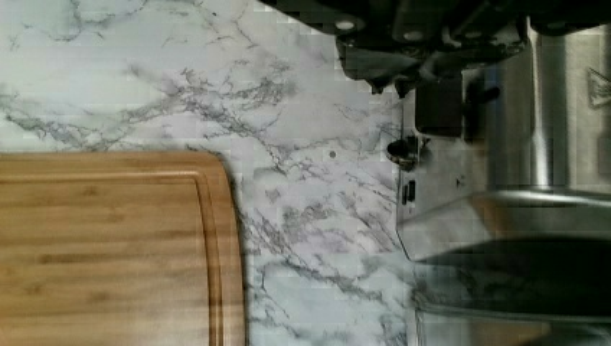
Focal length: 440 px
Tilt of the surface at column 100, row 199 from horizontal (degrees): 1 degree
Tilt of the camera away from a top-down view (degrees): 14 degrees
